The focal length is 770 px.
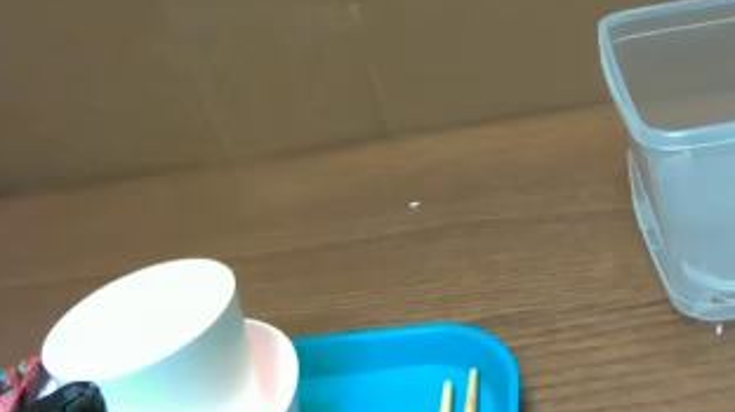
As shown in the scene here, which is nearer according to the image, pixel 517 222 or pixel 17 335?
pixel 517 222

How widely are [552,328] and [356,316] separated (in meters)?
0.116

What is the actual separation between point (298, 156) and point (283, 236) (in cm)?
13.4

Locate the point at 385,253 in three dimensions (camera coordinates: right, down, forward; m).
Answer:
(0.013, 0.030, 0.500)

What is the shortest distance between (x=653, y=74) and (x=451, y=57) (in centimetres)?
19.2

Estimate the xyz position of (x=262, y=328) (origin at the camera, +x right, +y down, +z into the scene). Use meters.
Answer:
(-0.046, 0.055, 0.365)

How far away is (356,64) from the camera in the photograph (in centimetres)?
63.0

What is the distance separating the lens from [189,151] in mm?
706

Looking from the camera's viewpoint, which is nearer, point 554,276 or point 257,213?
point 554,276

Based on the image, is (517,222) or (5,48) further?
(5,48)

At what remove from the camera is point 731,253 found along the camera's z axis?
34.6 centimetres

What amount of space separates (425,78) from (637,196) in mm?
226

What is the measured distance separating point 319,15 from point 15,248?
0.310 metres

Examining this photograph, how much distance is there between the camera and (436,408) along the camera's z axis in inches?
14.20

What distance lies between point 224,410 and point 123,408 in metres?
0.037

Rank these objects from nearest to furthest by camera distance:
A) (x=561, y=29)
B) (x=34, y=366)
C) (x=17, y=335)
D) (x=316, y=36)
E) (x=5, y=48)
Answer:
1. (x=34, y=366)
2. (x=17, y=335)
3. (x=561, y=29)
4. (x=316, y=36)
5. (x=5, y=48)

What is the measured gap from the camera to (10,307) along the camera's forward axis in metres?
0.575

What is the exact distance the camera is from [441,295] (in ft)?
1.456

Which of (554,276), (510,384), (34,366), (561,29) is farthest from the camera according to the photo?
(561,29)

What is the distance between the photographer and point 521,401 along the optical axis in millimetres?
354

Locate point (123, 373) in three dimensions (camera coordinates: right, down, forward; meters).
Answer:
(-0.086, 0.060, 0.295)

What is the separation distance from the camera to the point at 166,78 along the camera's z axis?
67.0cm

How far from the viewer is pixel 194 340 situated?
303mm
